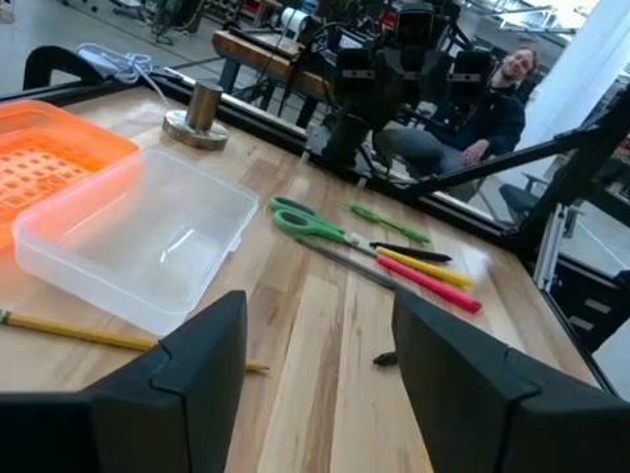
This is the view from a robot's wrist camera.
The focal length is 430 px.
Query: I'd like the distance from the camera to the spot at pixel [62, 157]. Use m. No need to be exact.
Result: About 0.41 metres from the camera.
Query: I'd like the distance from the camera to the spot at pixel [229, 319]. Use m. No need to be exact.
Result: About 0.09 metres from the camera.
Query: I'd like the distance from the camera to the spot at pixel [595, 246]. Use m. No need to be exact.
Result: About 3.78 metres from the camera.
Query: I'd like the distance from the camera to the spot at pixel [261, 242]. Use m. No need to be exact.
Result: About 0.45 metres from the camera.
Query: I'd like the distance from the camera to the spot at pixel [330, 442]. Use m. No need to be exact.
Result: About 0.28 metres from the camera.
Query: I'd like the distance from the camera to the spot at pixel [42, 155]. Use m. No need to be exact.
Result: About 0.40 metres from the camera.
